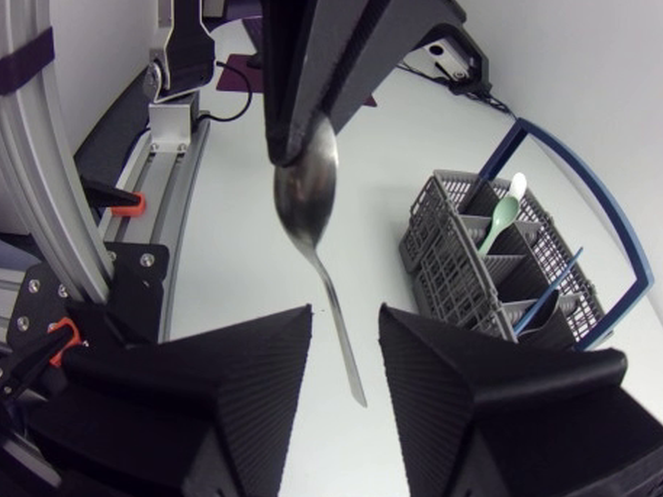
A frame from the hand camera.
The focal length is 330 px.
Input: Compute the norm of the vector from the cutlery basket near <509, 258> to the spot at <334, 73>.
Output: Approx. 26.4 cm.
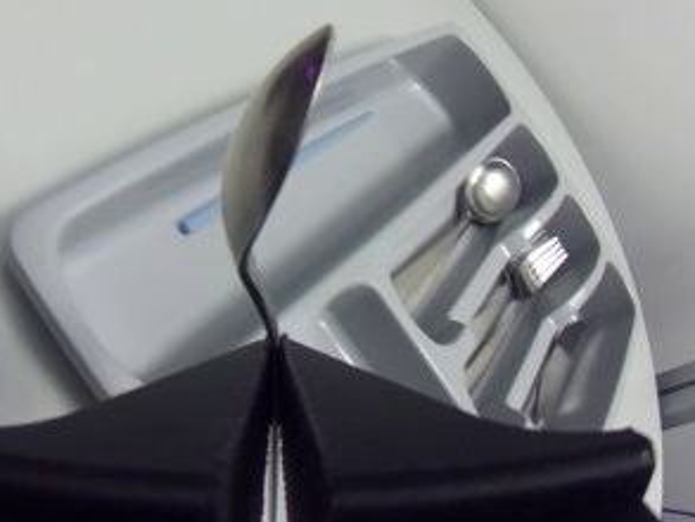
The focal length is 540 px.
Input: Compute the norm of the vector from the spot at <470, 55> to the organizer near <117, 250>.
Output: Approx. 30.1 cm.
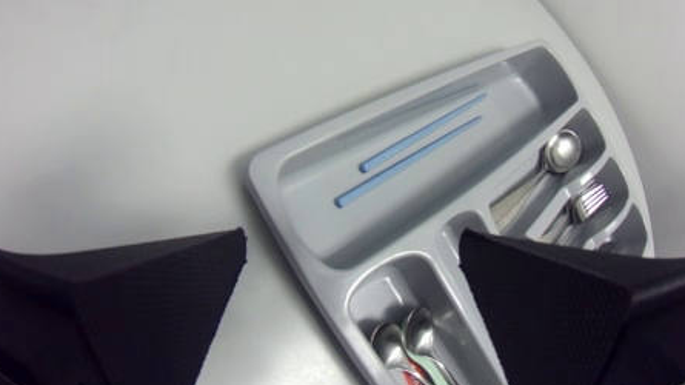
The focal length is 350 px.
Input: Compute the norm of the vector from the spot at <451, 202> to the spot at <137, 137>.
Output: Approx. 21.1 cm.
